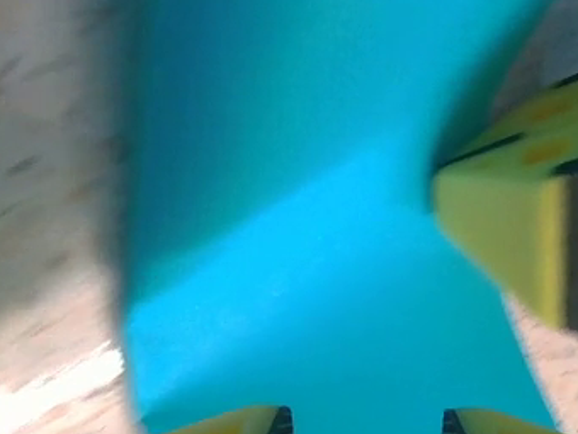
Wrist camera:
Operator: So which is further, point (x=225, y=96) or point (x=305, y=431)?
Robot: Point (x=305, y=431)
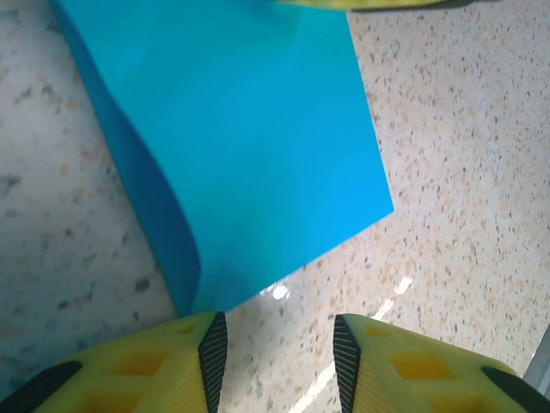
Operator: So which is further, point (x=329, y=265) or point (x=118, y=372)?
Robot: Point (x=329, y=265)
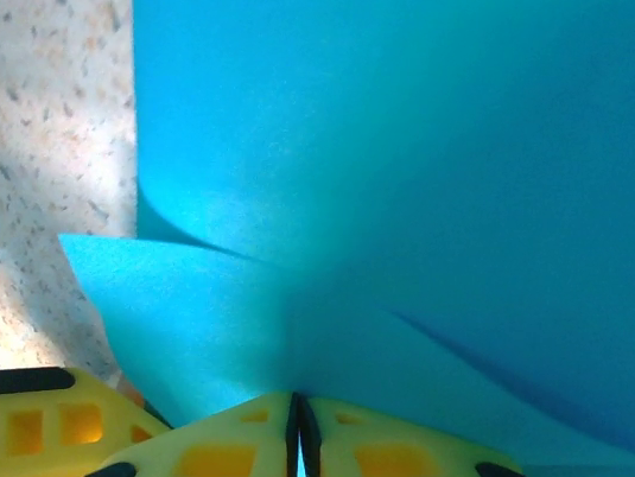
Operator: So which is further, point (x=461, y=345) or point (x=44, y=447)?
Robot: Point (x=44, y=447)
